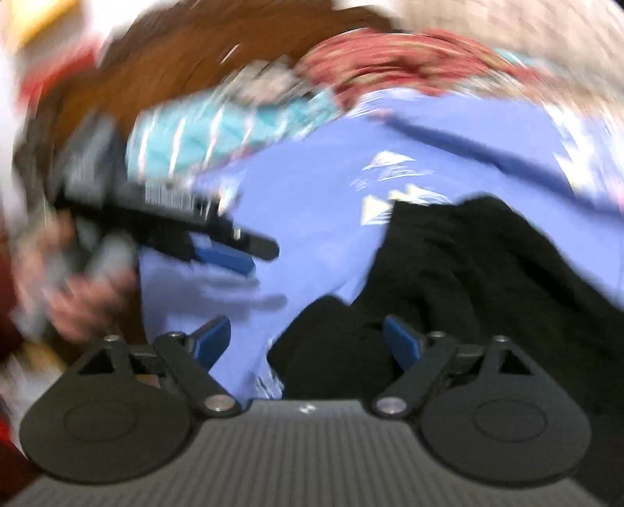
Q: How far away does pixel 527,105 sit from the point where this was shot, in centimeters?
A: 46.9
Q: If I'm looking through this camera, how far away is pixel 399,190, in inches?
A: 17.6
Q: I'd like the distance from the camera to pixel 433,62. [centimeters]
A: 71.6
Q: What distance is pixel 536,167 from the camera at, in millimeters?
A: 403
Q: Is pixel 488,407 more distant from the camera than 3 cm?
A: Yes
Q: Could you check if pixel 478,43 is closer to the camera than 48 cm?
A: No
